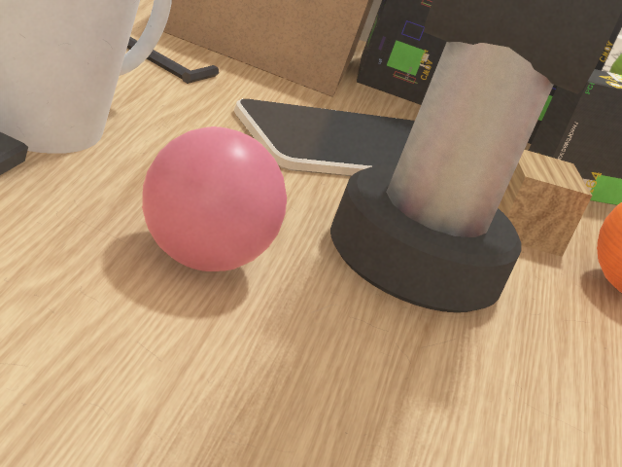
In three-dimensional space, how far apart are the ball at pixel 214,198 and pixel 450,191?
13.1 centimeters
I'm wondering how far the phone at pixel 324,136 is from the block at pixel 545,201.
13.9 centimeters
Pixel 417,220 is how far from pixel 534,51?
10.5 centimeters
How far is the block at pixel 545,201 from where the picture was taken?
70.9 centimeters
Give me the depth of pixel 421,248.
59.8 centimeters
